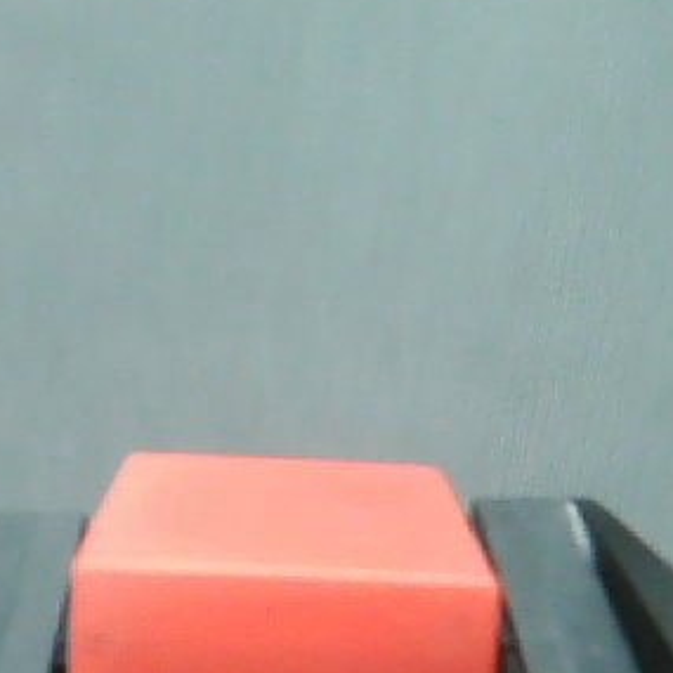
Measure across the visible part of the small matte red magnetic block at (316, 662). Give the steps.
Real size: about 3.3 cm
Edge pixels: (69, 662), (494, 662)
Size in pixels = 494 - 69 = 425 px
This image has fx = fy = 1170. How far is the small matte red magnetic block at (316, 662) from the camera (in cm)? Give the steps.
Depth = focal length * real size / size in pixels = 1170 * 3.3 / 425 = 9.1 cm
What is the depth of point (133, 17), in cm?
61.1
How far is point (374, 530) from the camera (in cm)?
10.1
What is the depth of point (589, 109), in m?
0.553
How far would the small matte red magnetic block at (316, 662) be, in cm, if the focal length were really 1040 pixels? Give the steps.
Depth = focal length * real size / size in pixels = 1040 * 3.3 / 425 = 8.1 cm
